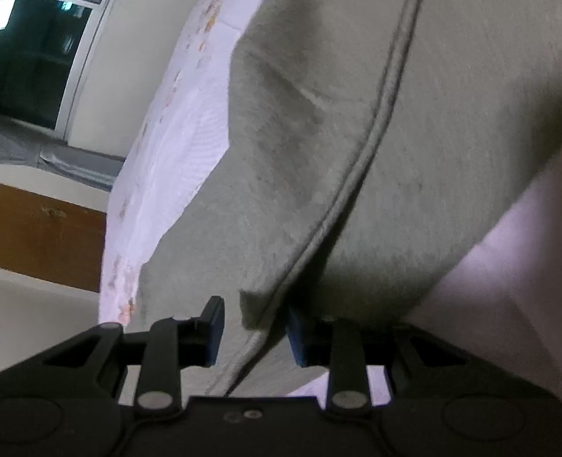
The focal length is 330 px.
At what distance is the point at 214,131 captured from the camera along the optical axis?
1.151ft

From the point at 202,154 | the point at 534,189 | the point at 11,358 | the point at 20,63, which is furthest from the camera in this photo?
the point at 11,358

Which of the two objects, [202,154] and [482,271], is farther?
[202,154]

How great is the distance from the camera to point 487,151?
9.7cm

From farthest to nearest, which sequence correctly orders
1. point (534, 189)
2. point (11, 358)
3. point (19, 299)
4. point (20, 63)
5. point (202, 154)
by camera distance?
1. point (19, 299)
2. point (11, 358)
3. point (20, 63)
4. point (202, 154)
5. point (534, 189)

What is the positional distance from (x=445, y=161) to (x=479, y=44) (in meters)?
0.054

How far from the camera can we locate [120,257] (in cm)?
79.3

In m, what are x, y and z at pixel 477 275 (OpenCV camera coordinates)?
(0.065, 0.015, 0.093)

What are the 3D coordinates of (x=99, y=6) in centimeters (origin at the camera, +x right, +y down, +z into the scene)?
(-91.3, -116.1, 121.8)

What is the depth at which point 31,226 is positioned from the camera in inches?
71.37

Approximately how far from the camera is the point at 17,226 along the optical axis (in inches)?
69.72

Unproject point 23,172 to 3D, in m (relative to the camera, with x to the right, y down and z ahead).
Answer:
(-1.595, -0.356, 1.564)

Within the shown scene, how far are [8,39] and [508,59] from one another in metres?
2.149

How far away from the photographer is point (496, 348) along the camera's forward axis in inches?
3.17

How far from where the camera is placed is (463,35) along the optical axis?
10.7 centimetres

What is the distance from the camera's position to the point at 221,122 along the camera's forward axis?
1.108ft

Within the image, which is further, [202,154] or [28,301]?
[28,301]

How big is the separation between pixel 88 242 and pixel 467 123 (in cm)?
242.9

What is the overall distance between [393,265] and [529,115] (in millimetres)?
77

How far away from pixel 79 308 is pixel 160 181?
2.343 metres

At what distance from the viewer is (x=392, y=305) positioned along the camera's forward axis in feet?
0.390

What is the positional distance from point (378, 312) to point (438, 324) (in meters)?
0.027

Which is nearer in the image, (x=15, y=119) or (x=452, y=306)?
(x=452, y=306)
